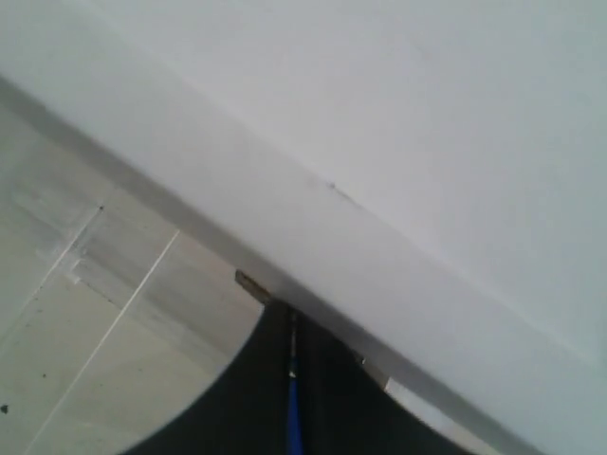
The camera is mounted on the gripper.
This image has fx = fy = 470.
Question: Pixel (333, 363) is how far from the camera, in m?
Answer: 0.085 m

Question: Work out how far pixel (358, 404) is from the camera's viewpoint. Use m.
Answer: 0.072 m

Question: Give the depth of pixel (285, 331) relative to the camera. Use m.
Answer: 0.097 m

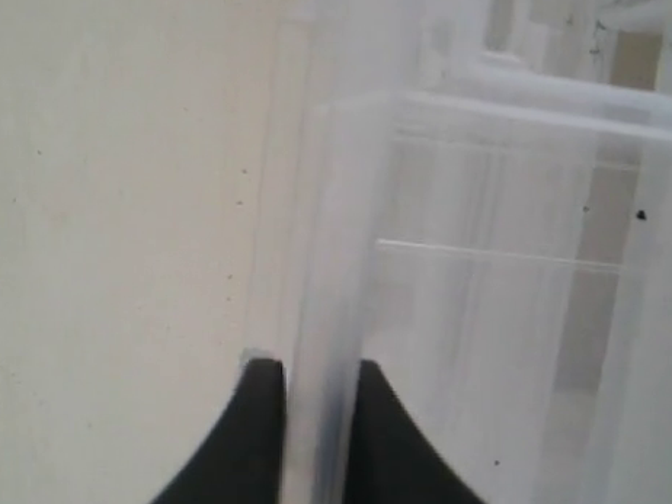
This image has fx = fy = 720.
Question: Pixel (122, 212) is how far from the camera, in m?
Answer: 0.297 m

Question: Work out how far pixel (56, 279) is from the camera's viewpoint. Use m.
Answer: 0.295 m

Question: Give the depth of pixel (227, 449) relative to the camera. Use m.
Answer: 0.088 m

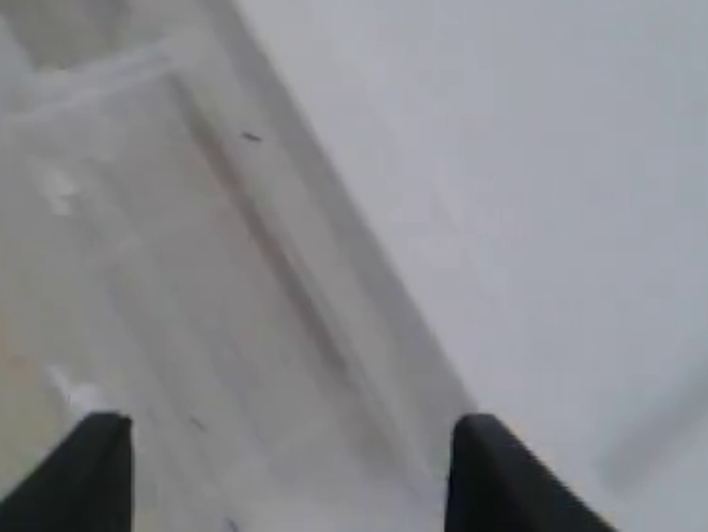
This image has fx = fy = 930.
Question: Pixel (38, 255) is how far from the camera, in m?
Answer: 0.406 m

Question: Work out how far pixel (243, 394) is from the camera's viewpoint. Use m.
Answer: 0.435 m

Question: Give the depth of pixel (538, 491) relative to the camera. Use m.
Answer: 0.099 m

